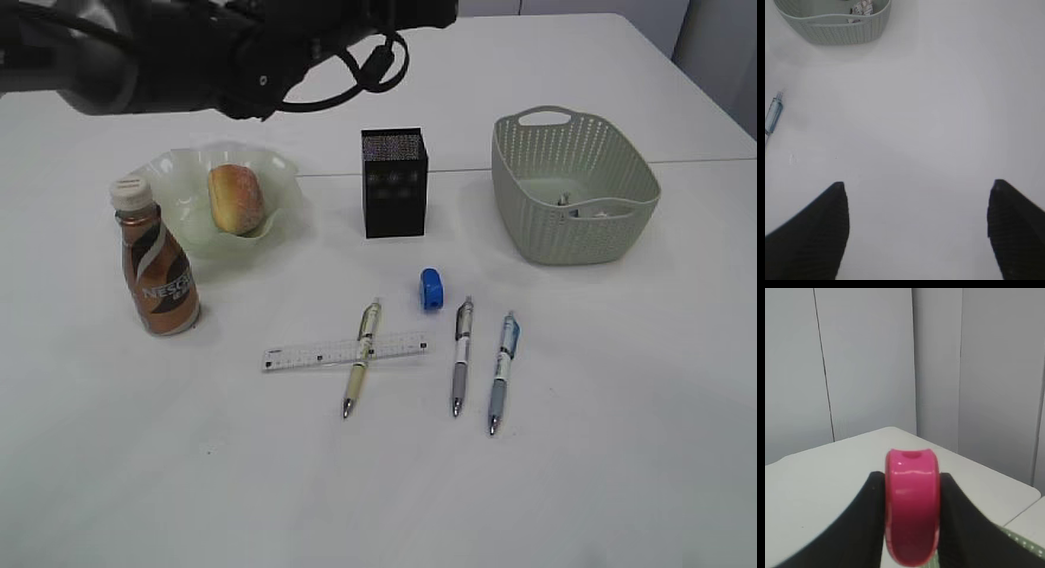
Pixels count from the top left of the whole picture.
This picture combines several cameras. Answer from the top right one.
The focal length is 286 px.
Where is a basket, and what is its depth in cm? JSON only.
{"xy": [832, 26], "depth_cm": 37.1}
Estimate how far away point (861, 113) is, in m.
0.43
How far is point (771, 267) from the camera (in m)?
0.06
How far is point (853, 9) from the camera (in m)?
0.45
